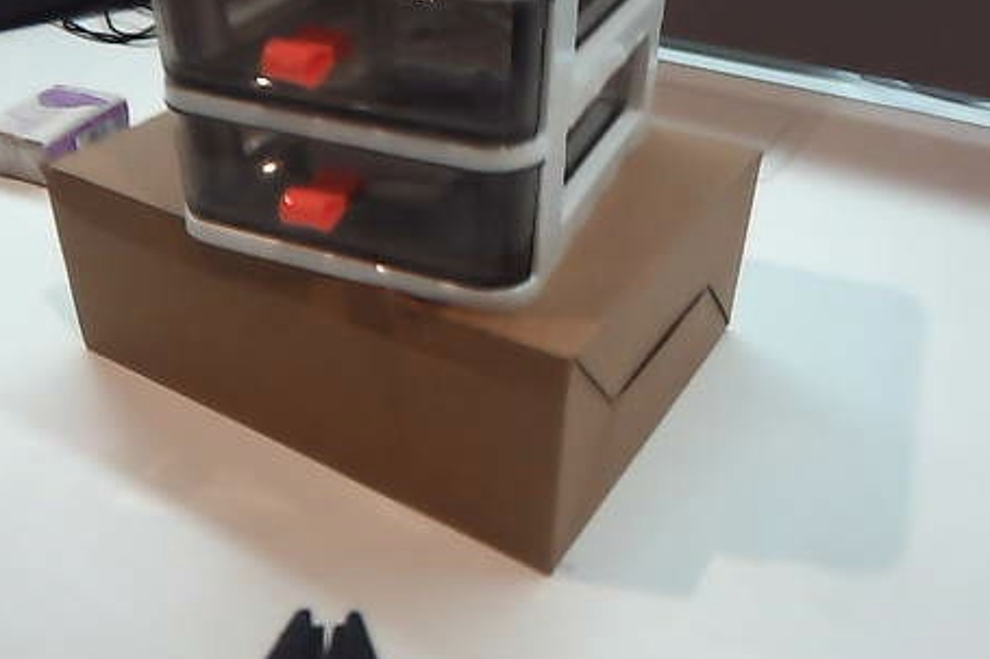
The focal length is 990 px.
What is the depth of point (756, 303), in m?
0.47
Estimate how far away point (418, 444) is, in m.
0.34
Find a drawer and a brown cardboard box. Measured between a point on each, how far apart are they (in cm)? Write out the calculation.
Drawer: pixel (418, 59), depth ≈ 27.2 cm
Brown cardboard box: pixel (501, 423), depth ≈ 31.1 cm
Difference across the image ≈ 10.9 cm
Depth difference = 31.1 − 27.2 = 3.9 cm
Distance = √(difference across the image² + depth difference²) = √(10.9² + 3.9²) = 11.6 cm
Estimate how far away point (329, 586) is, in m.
0.33
